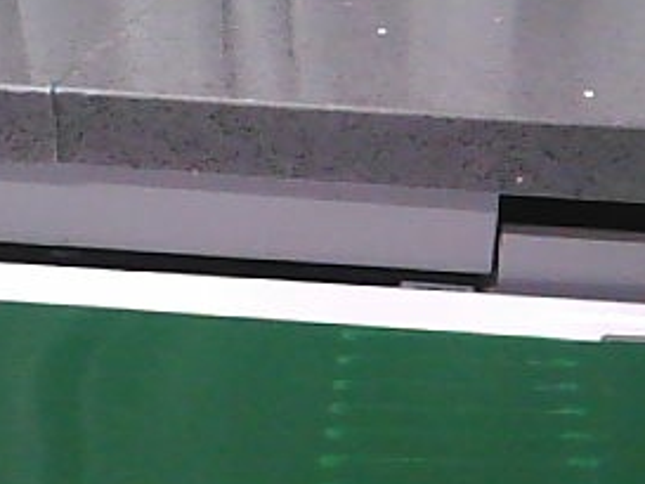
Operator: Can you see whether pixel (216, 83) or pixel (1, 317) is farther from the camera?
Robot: pixel (216, 83)
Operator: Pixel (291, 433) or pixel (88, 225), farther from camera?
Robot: pixel (88, 225)
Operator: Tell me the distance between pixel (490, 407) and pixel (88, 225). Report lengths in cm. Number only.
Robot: 31.2
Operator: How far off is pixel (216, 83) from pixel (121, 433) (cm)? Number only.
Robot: 28.0
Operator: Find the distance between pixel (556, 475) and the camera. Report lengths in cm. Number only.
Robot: 32.6
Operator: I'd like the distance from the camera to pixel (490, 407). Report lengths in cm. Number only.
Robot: 35.9
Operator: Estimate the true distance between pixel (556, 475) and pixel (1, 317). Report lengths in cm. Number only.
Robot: 20.1
